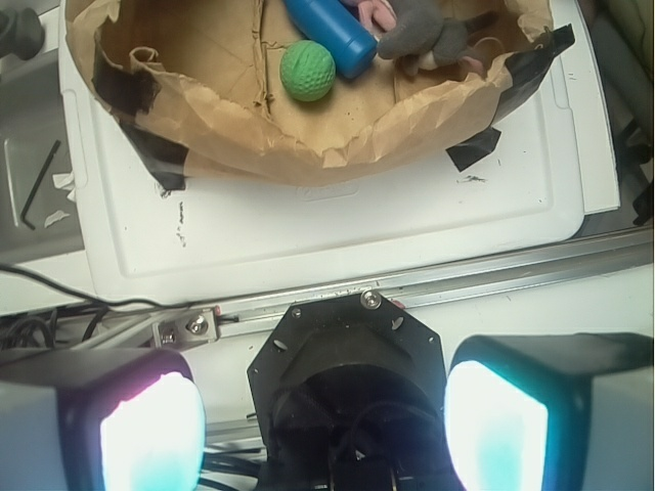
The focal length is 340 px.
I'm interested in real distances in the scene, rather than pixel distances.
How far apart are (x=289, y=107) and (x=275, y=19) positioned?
0.073 meters

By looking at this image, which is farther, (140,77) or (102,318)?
(102,318)

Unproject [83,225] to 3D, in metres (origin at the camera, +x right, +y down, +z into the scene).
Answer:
(-0.179, -0.019, 0.257)

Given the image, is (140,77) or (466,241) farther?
(466,241)

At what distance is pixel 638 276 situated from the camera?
25.0 centimetres

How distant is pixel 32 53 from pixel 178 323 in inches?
10.49

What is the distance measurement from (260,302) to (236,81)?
0.563 ft

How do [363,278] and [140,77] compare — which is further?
[363,278]

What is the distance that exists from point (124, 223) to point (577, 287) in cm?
35.6

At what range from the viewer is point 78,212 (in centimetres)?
25.7

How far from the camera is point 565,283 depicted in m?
0.250

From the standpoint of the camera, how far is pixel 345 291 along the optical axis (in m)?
0.252

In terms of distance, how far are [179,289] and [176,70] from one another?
17.2 cm

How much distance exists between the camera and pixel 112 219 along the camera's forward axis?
0.842ft

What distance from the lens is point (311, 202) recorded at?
0.255m

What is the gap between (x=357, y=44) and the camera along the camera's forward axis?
9.12 inches

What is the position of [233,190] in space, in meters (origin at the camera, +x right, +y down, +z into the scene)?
(-0.059, -0.045, 0.257)

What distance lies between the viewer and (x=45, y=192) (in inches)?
10.29

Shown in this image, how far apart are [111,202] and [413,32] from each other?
0.253 metres

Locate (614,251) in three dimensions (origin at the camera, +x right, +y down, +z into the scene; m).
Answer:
(0.242, 0.001, 0.249)

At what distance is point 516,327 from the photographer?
250mm
